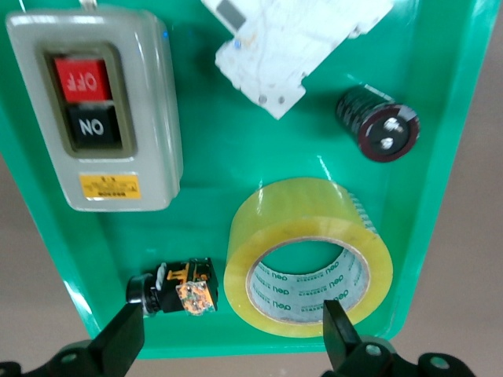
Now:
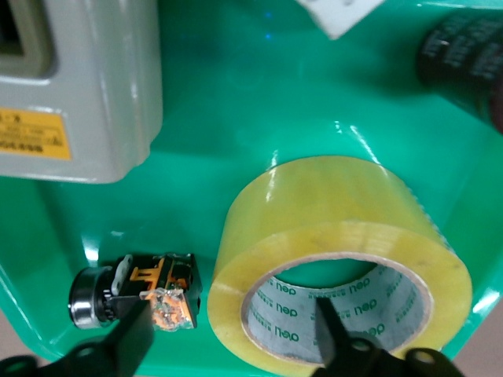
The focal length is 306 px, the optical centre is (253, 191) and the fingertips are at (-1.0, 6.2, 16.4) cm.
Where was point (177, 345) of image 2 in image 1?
[203, 331]
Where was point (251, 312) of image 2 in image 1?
[254, 290]
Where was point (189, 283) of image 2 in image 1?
[208, 277]
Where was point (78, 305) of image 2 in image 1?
[132, 302]
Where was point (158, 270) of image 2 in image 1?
[186, 271]
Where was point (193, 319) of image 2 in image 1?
[214, 304]
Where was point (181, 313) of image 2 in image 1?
[206, 300]
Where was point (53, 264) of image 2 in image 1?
[109, 276]
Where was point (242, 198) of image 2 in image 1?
[240, 211]
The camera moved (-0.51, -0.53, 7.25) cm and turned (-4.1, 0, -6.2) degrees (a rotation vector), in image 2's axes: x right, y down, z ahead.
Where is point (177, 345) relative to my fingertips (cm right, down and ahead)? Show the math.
Same point in image 1: (203, 331)
Lens distortion: small
Without the rotation = (203, 331) rotated by (4.1, 0, 6.2) degrees = (191, 299)
Shift in y = 299 − 345 = -46 px
Pixels from centre = 299 − 191 = 108 px
Depth = (focal length × move down − pixels from centre × move ahead) / shift = (306 × (-0.53) − 108 × 7.25) / (-46) = (-162.18 − 783) / (-46) = -945.18 / (-46) = 20.5 cm
Right of the camera = (x − centre x) × depth / focal length = (177 − 253) × 20.5 / 306 = -5.1 cm
Down from the camera = (y − centre y) × depth / focal length = (345 − 191) × 20.5 / 306 = 10.3 cm
From the fingertips = (right, down, depth) − fingertips = (-5.1, 10.3, 20.5) − (-1.0, 6.2, 16.4) = (-4.1, 4.1, 4.1) cm
Between the fingers? no
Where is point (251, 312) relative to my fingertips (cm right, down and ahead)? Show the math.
Same point in image 1: (254, 290)
Lens distortion: small
Without the rotation = (254, 290) rotated by (4.1, 0, 6.2) degrees = (245, 266)
Shift in y = 266 − 312 = -46 px
Pixels from centre = 266 − 191 = 75 px
Depth = (focal length × move down − pixels from centre × move ahead) / shift = (306 × (-0.53) − 75 × 7.25) / (-46) = (-162.18 − 543.75) / (-46) = -705.93 / (-46) = 15.3 cm
Right of the camera = (x − centre x) × depth / focal length = (251 − 253) × 15.3 / 306 = -0.1 cm
Down from the camera = (y − centre y) × depth / focal length = (312 − 191) × 15.3 / 306 = 6.1 cm
From the fingertips = (right, down, depth) − fingertips = (-0.1, 6.1, 15.3) − (-1.0, 6.2, 16.4) = (0.9, -0.1, -1.1) cm
Between the fingers? yes
